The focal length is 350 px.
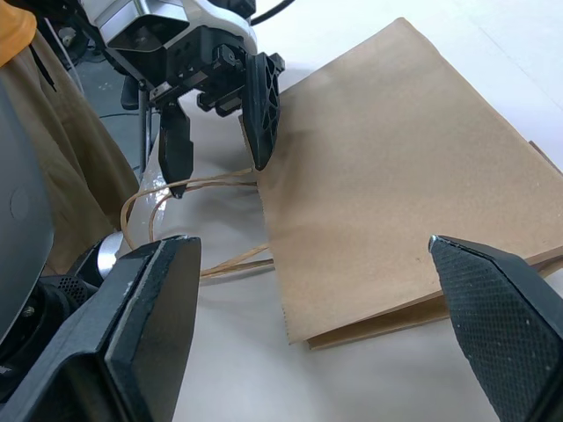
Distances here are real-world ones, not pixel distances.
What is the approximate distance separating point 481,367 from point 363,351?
0.095 metres

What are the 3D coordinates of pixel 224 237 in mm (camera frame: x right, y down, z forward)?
(-36, 18, 237)

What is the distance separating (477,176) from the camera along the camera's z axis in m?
0.150

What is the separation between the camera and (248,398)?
0.540 ft

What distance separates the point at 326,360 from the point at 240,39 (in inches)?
7.69

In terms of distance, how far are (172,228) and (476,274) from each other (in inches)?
8.34

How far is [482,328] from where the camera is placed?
0.077 m

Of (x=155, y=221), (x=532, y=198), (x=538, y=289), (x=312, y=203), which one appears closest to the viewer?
(x=538, y=289)

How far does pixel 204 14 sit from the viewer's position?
0.196 metres

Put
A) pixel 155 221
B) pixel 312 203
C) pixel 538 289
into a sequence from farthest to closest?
pixel 155 221 → pixel 312 203 → pixel 538 289

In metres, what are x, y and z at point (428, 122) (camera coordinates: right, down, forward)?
(0.079, -0.046, 0.178)

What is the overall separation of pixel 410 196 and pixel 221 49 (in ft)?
0.455

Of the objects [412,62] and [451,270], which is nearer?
[451,270]

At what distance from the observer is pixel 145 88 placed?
0.232 m

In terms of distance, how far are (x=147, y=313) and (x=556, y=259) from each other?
0.146 metres

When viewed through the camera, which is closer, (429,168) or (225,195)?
(429,168)

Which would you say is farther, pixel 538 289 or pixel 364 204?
pixel 364 204

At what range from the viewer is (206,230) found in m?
0.244

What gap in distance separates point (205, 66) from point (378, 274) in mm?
154

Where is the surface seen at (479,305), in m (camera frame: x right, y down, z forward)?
(0.046, 0.021, 0.078)

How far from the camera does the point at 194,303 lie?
0.092m

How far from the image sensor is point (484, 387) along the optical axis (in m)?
0.078

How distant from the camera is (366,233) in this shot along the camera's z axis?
0.527 feet
